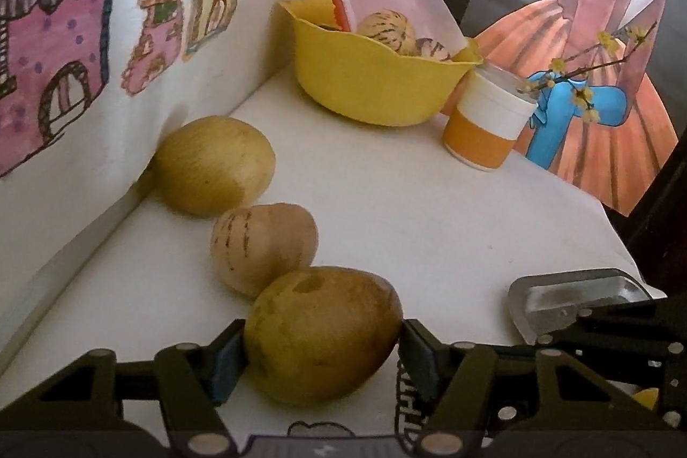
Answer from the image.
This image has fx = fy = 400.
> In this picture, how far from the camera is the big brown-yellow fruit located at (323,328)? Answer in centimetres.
12.8 cm.
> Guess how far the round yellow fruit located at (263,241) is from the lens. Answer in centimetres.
16.2 cm.
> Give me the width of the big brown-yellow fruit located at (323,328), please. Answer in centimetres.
5.3 cm.
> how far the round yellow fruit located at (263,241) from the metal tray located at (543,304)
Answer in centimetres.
20.0 cm.
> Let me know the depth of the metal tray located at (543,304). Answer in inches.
9.6 in.
